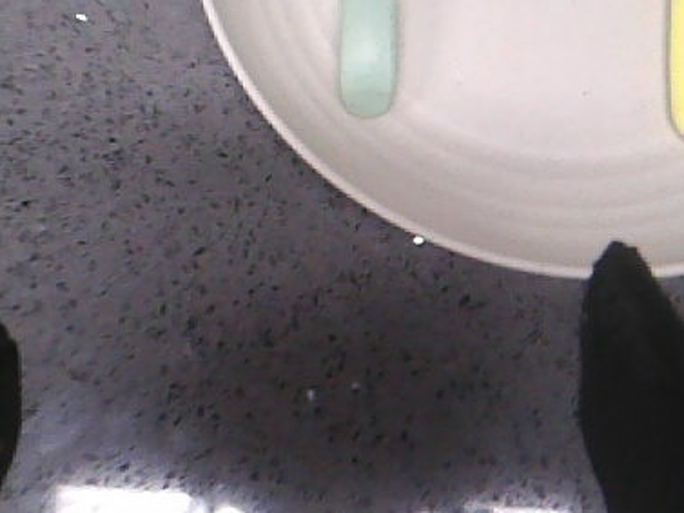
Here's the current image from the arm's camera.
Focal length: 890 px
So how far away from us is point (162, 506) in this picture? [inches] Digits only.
9.8
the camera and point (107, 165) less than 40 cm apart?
yes
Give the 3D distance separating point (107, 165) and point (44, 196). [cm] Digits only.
2.0
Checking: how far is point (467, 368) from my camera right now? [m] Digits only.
0.254
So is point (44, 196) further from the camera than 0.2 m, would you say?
yes
